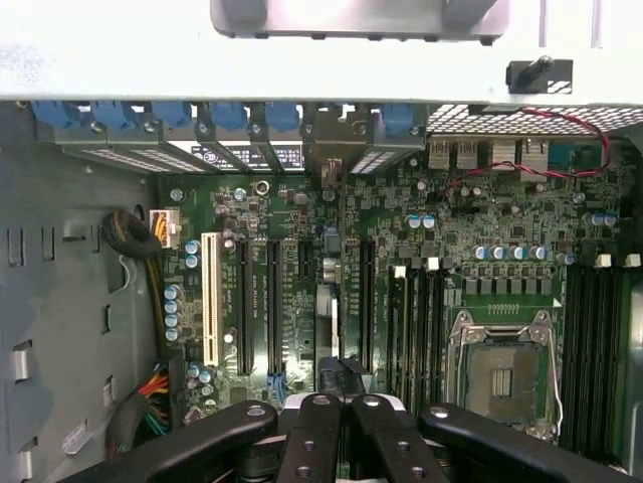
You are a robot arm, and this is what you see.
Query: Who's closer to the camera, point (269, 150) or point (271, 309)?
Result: point (269, 150)
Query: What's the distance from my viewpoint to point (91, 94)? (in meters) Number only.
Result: 0.110
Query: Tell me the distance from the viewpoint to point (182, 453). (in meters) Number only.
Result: 0.082
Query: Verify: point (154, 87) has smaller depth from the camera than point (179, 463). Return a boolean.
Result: false
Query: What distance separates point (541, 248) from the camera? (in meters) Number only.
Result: 0.261
